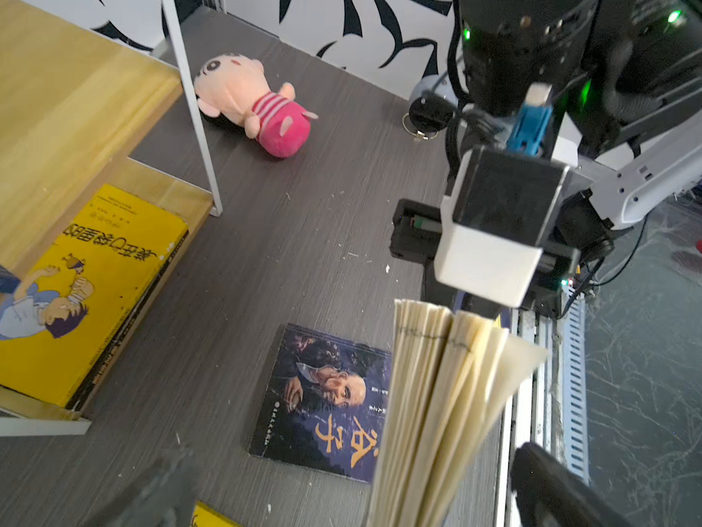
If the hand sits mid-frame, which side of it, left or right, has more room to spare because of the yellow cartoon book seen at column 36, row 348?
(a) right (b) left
a

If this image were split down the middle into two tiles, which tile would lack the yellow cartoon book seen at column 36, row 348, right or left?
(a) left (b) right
b

